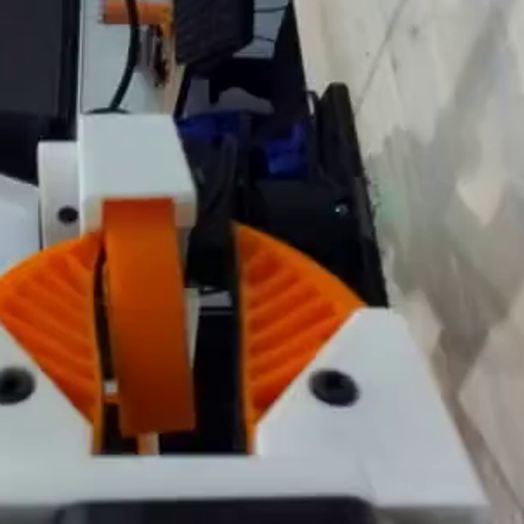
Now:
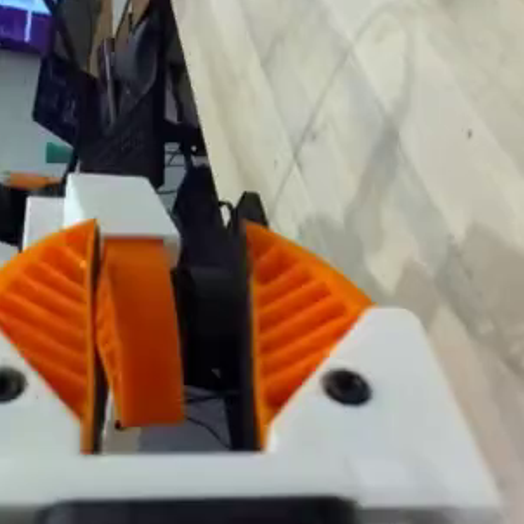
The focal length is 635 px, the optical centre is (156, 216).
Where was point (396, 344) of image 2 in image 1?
on the gripper
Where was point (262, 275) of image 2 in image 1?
on the gripper
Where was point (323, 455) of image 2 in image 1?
on the gripper
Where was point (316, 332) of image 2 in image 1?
on the gripper
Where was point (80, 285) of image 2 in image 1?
on the gripper
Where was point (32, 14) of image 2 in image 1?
out of view
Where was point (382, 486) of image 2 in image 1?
on the gripper
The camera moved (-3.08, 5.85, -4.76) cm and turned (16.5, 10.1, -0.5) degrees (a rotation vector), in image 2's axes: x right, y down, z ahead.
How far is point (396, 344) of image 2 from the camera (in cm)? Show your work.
Match in image 1: it moves with the camera, so can't triangulate
Estimated depth ≈ 12.0 cm
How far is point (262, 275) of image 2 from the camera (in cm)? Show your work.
Match in image 1: it moves with the camera, so can't triangulate
Estimated depth ≈ 14.6 cm
